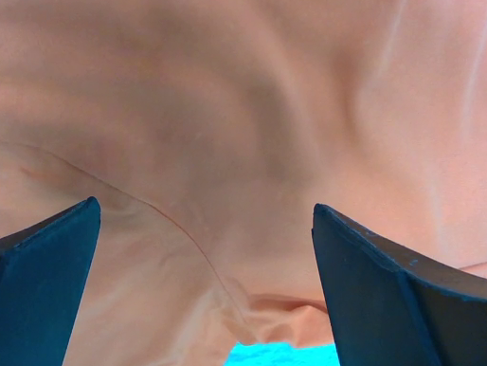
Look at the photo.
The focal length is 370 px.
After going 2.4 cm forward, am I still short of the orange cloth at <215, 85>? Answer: yes
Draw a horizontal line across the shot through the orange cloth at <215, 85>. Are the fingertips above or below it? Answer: below
